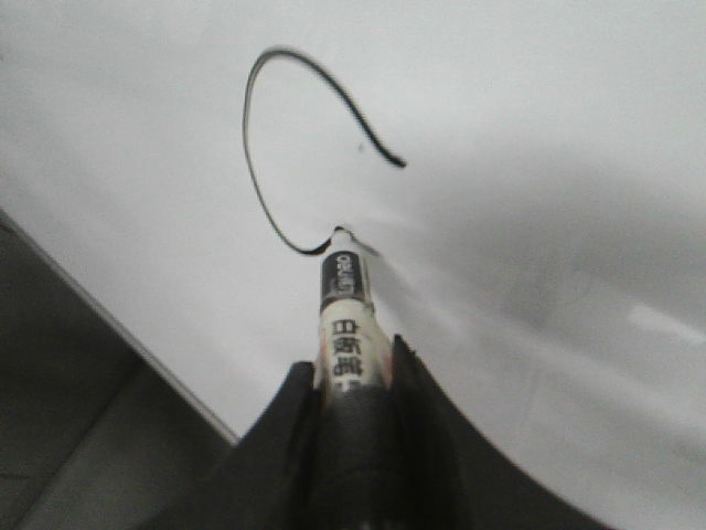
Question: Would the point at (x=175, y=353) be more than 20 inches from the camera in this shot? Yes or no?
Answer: No.

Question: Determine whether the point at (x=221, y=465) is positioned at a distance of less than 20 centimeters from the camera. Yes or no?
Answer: Yes.

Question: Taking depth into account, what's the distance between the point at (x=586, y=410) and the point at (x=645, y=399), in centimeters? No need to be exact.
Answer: Best guess: 2 centimeters.

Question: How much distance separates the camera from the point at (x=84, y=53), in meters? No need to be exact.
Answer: 0.27 meters from the camera.

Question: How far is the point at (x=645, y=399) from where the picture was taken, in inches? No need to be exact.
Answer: Somewhere near 6 inches.

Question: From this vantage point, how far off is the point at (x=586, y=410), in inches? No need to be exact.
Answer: Depth: 6 inches.

